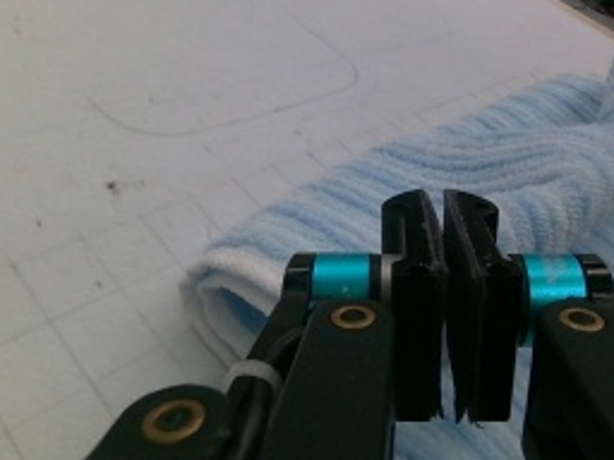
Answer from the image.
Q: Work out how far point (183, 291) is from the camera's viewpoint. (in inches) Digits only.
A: 6.5
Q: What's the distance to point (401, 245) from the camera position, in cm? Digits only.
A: 8.8
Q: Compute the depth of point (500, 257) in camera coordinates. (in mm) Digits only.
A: 76
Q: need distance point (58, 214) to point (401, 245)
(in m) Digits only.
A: 0.138
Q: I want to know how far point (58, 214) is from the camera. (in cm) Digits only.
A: 18.5
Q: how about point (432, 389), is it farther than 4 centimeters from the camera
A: yes
